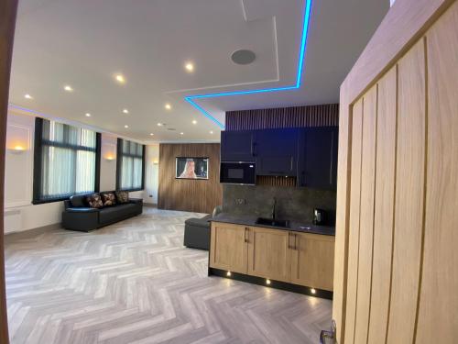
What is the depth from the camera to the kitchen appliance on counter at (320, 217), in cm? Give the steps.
Edges: (320, 208), (320, 225)
Real size parallel to the image plane: about 25.1 cm
Apparent size = 225 - 208 = 17 px
Focal length: about 190 px
Depth = focal length * real size / apparent size = 190 * 25.1 / 17 = 280.5 cm
